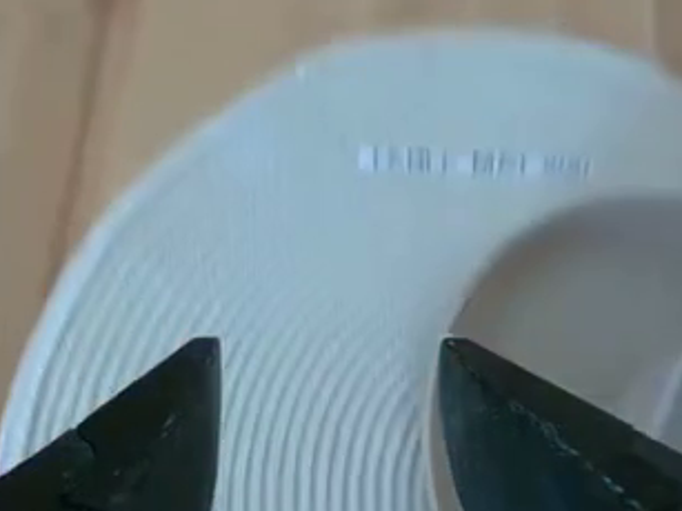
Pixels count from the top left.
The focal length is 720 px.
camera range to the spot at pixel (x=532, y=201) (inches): 11.4
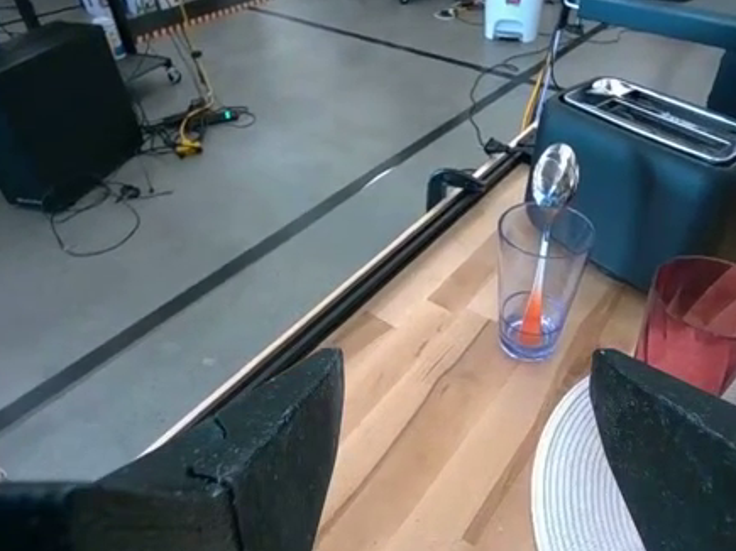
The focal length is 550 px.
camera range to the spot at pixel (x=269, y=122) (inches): 111.3
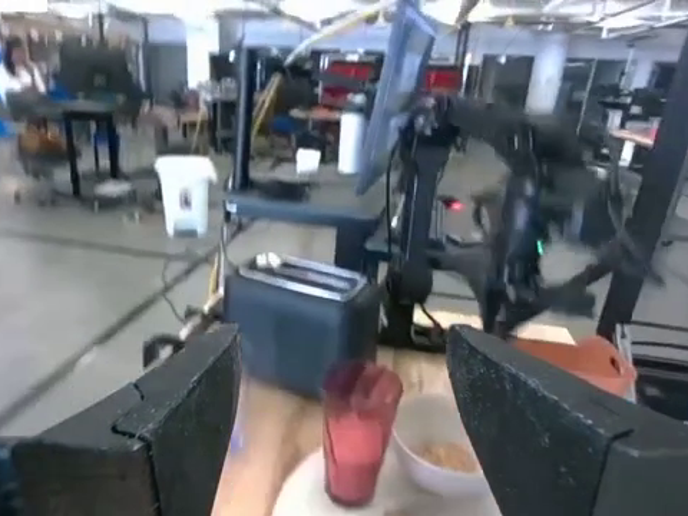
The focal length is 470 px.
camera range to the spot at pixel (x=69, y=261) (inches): 122.2
